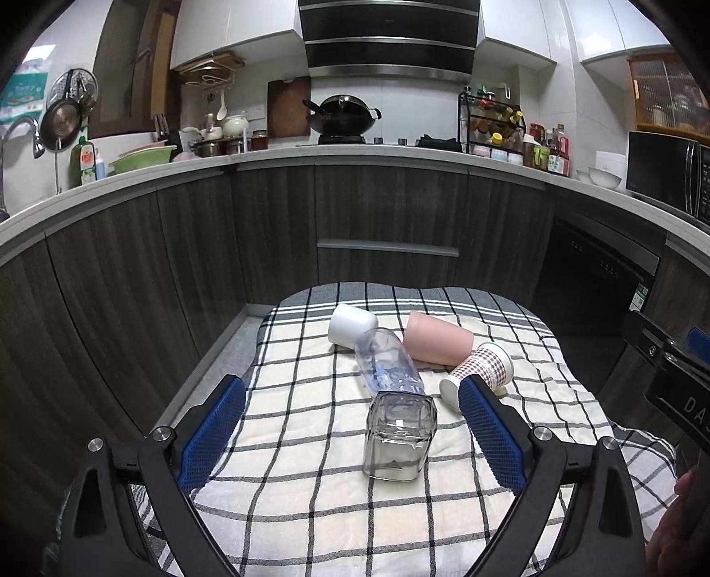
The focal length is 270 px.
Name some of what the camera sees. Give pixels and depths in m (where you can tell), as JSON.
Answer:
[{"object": "pink cylindrical cup", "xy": [437, 339], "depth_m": 0.386}, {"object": "white cup", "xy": [350, 326], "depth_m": 0.413}, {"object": "square clear glass tumbler", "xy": [399, 437]}]

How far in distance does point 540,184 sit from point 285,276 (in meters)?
1.199

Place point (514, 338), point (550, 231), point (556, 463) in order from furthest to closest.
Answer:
1. point (550, 231)
2. point (514, 338)
3. point (556, 463)

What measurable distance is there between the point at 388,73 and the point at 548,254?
124.8 centimetres

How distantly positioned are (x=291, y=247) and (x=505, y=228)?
919mm

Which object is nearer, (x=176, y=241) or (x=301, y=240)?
(x=176, y=241)

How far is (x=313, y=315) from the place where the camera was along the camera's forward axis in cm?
53.6

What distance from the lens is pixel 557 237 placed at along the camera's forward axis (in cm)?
84.9

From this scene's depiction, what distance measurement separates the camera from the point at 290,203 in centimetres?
105.6

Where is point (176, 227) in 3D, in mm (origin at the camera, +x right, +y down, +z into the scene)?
(-581, -245, 751)

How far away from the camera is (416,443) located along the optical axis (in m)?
0.211

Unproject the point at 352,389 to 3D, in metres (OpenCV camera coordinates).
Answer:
(0.001, 0.124, 0.372)

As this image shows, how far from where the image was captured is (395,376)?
0.313 meters

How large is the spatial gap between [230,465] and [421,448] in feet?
0.701

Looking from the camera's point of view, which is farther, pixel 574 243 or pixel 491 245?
pixel 491 245

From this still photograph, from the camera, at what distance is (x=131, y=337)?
0.582 metres

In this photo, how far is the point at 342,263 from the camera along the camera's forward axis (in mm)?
1165

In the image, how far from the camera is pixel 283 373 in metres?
0.394
